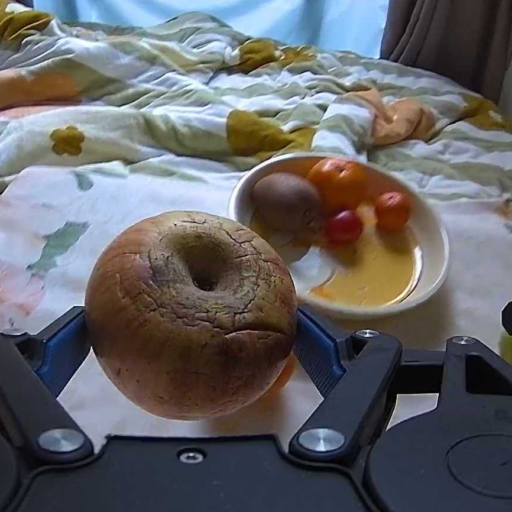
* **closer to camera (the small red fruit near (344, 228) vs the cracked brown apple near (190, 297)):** The cracked brown apple.
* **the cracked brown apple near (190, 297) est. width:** 0.06 m.
